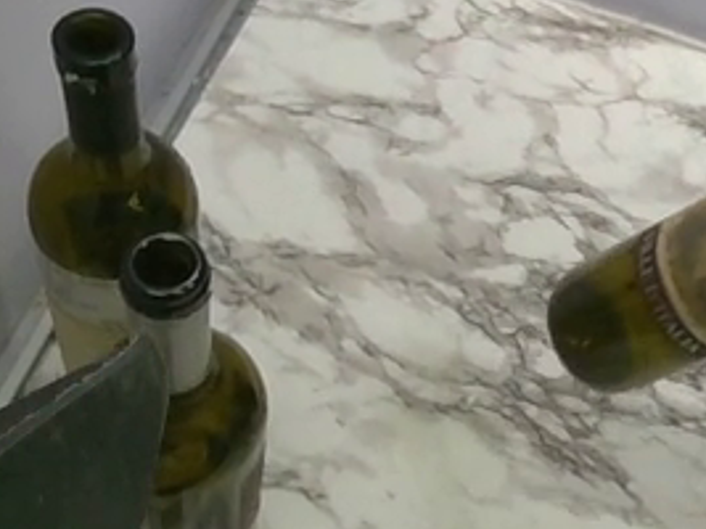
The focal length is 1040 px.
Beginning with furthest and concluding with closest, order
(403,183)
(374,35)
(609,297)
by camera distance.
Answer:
(374,35)
(403,183)
(609,297)

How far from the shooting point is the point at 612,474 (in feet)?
2.10

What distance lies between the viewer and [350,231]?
71.9cm

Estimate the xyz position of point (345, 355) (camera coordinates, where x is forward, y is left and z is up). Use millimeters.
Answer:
(667, 3, -57)

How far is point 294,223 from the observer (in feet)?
2.36

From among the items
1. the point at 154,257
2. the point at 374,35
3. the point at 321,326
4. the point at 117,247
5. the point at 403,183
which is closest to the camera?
the point at 154,257

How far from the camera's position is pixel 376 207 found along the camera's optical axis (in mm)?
732

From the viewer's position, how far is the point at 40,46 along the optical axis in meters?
0.60

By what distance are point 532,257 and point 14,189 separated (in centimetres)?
33.5

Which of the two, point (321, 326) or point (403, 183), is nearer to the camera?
point (321, 326)

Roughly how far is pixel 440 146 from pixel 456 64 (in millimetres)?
86

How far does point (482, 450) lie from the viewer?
0.64 metres

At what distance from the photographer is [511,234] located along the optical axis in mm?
732

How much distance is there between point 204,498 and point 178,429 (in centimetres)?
4.3

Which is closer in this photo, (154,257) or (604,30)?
(154,257)

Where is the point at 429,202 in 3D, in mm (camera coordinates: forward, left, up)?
(739, -56, 44)

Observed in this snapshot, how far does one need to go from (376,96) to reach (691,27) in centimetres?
29.5

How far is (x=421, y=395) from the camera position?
658mm

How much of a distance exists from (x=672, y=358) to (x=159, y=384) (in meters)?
0.39

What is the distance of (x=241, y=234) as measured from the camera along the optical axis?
710mm

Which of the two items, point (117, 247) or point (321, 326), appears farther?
point (321, 326)

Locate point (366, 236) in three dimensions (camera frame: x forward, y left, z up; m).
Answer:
(0.718, -0.011, 0.019)

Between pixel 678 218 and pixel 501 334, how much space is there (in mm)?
219
